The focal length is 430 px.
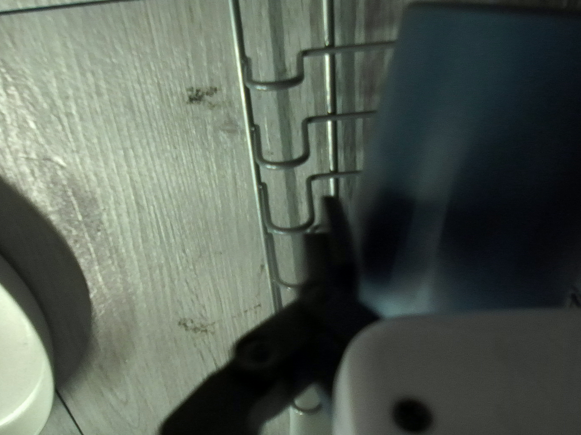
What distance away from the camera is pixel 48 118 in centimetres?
18.8

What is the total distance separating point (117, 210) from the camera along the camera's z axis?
213mm

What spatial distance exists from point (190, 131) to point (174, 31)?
0.136 feet

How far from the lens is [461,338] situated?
0.259 feet

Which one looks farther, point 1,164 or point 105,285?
point 105,285

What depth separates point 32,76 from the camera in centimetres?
17.8

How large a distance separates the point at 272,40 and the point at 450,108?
3.33 inches

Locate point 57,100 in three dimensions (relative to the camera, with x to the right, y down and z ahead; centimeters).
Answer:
(-10.0, -5.0, 18.4)

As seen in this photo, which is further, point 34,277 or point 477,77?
point 34,277

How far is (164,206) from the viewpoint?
0.698 ft

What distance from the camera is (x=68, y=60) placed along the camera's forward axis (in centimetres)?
17.6

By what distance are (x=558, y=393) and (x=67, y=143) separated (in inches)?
7.83

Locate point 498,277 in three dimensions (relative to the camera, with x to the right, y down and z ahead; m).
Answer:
(0.061, 0.017, 0.128)

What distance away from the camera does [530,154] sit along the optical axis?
0.12 metres

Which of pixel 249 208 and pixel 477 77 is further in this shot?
pixel 249 208

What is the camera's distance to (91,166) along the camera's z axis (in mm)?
200

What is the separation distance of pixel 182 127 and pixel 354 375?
147 mm

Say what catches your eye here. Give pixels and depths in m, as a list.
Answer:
- dark blue cup (498, 157): 0.119 m
